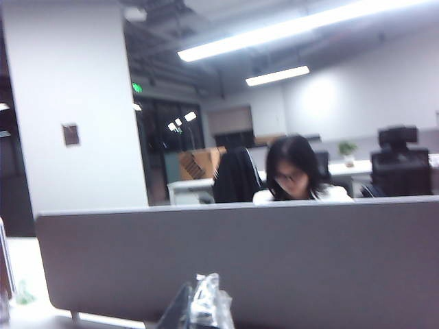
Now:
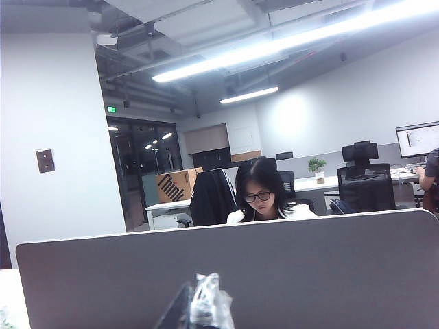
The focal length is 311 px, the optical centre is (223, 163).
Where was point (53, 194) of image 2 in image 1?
[78, 168]
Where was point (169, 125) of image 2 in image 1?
[193, 105]
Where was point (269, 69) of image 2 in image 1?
[300, 49]
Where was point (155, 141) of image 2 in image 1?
[178, 121]
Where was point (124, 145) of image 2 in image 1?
[148, 124]
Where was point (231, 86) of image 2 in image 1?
[259, 67]
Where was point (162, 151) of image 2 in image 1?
[185, 130]
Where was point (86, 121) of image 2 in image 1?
[112, 96]
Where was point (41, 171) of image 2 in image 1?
[67, 144]
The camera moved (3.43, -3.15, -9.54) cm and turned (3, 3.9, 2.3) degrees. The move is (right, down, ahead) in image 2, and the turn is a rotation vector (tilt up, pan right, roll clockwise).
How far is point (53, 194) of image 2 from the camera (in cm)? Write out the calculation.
In image 1: (78, 168)
Lens distortion: small
Corrected for the turn = (78, 168) rotated by (-3, -3.9, -2.3) degrees = (52, 191)
Shift in y = 191 - 194 = -3 px, too small to triangulate
Estimated depth ≈ 262.6 cm
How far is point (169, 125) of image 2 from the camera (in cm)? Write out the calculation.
In image 1: (193, 105)
Lens distortion: small
Corrected for the turn = (193, 105) rotated by (-3, -3.9, -2.3) degrees = (170, 123)
Shift in y = 123 - 125 = -2 px, too small to triangulate
Estimated depth ≈ 690.7 cm
